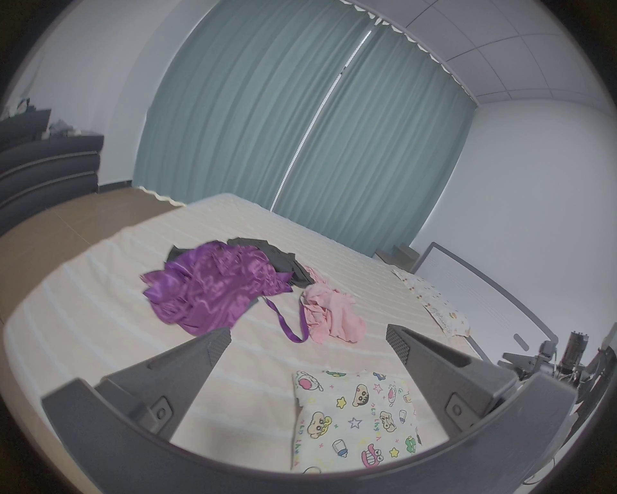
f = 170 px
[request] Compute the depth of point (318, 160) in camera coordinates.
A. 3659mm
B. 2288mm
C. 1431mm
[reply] C. 1431mm
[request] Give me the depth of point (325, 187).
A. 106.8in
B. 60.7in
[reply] B. 60.7in
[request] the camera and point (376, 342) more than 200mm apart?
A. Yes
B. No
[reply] A. Yes
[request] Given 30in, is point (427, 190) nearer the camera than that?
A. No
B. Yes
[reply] A. No
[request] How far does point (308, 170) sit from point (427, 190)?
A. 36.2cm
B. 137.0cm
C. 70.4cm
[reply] B. 137.0cm
